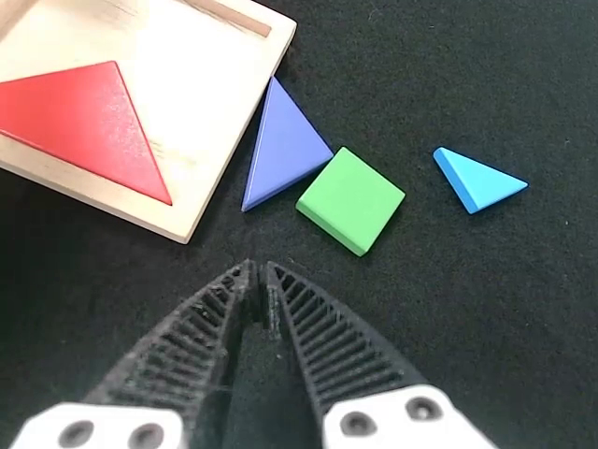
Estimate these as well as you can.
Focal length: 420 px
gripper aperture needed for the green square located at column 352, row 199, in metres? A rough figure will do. 0.04m
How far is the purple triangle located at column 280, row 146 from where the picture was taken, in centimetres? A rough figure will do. 18cm
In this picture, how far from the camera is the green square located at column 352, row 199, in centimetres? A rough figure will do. 18cm
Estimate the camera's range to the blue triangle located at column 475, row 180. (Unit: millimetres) 199mm
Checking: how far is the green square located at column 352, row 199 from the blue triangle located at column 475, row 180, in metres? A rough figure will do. 0.06m
